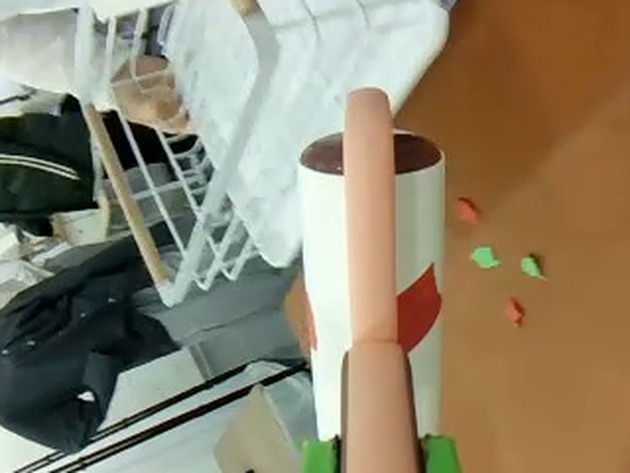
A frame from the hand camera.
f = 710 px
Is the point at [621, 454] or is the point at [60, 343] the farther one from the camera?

the point at [60, 343]

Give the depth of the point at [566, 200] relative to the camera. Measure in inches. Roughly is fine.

22 in

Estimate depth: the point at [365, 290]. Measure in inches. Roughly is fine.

7 in

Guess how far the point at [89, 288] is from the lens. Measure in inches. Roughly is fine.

90 in

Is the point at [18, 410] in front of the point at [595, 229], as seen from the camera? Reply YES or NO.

NO

